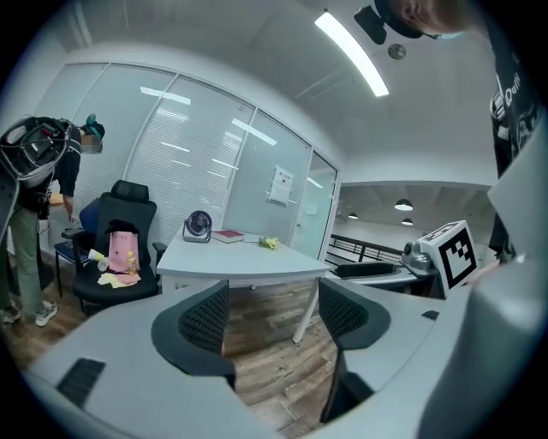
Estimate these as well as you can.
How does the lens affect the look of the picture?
It is a wide fisheye view, with curved lines and dark rounded corners.

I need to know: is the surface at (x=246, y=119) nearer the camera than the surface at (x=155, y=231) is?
no

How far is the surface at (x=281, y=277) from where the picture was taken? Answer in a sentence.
Relative to the camera, the surface at (x=281, y=277) sits at a depth of 63 cm.

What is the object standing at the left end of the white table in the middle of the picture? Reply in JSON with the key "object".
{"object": "fan"}

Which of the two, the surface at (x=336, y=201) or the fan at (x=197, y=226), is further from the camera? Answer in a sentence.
Of the surface at (x=336, y=201) and the fan at (x=197, y=226), the camera is farther from the surface at (x=336, y=201).

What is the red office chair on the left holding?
The office chair is black, not red, and it has a pink item resting on it.

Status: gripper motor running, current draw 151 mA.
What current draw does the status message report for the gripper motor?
The gripper motor is drawing 151 mA.

